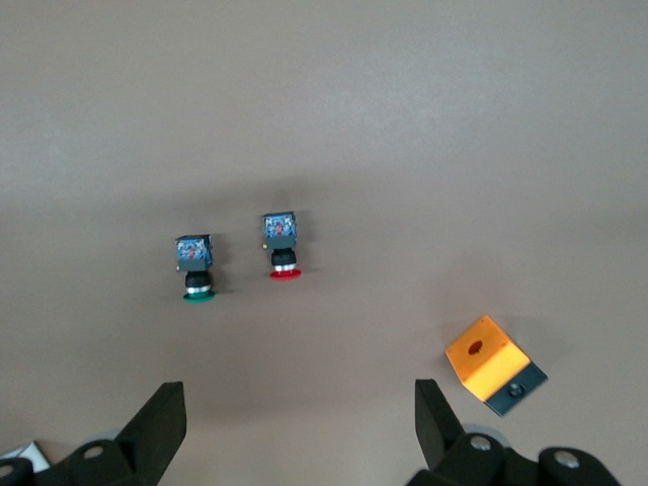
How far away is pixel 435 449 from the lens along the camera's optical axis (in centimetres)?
12.3

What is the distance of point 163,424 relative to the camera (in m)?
0.130

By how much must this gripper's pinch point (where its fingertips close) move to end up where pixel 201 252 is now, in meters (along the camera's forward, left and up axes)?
(0.290, 0.133, 0.050)

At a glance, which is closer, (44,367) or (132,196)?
(132,196)

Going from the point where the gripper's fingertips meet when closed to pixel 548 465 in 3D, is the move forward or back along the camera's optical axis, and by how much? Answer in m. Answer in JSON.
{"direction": "back", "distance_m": 0.070}

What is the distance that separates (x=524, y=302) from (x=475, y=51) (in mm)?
302

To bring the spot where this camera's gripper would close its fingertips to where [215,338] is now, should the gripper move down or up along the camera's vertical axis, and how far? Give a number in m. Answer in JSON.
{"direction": "down", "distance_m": 0.063}

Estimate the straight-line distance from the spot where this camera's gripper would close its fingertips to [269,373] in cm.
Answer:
38.0

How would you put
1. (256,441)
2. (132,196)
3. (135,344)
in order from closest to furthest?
1. (132,196)
2. (135,344)
3. (256,441)

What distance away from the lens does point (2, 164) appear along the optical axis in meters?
0.461

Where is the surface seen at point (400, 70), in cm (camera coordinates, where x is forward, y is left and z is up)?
(42.5, -8.1, 19.0)

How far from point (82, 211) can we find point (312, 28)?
34.5cm

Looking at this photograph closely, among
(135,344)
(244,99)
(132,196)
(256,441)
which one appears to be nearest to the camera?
(244,99)

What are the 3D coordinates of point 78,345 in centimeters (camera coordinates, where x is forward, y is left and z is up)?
(51.7, 33.0, -13.5)

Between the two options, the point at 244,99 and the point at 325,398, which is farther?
the point at 325,398

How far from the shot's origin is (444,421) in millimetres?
117

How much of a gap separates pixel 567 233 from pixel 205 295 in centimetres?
44.1

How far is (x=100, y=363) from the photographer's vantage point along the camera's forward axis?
1.718 feet

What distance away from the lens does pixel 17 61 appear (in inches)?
17.01

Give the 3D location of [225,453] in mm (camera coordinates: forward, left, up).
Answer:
(554, 144, -297)

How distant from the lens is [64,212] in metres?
0.474

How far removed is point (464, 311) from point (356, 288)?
139 mm

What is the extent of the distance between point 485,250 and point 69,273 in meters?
0.520

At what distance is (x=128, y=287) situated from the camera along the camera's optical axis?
1.627 ft

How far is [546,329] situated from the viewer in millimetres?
496

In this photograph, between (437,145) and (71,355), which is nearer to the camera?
(437,145)

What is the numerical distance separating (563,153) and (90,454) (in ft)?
1.645
